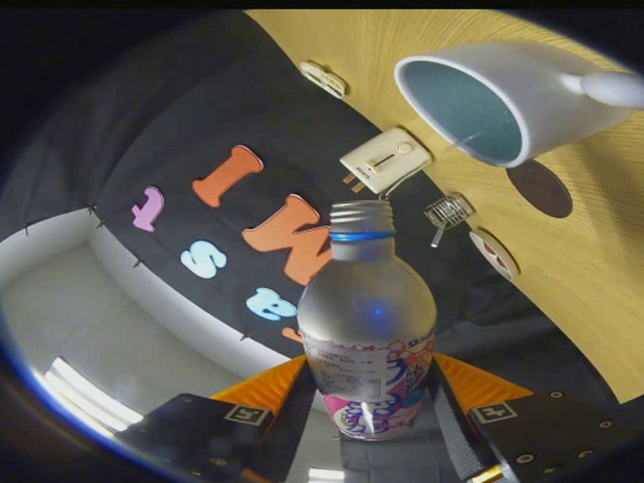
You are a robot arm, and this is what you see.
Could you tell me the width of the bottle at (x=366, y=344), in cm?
5.9 cm.

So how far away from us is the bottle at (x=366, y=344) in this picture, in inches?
3.7 in.

